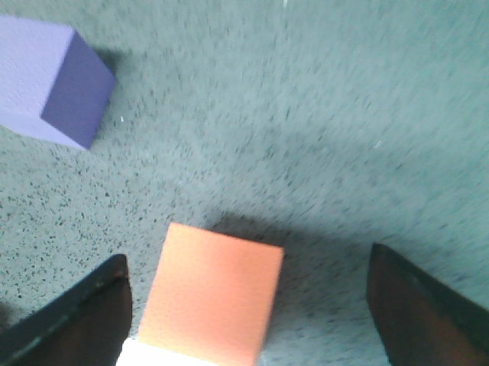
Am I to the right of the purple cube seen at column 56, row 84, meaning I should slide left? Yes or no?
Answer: yes
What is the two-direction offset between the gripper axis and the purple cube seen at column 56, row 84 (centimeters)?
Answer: left: 11.3, up: 4.2
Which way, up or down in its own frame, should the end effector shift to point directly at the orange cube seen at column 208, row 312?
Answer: down
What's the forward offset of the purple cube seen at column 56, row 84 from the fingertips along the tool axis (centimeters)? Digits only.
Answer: 12.9
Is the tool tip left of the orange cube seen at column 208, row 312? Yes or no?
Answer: no
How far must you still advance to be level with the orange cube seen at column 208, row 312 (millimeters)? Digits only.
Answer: 48
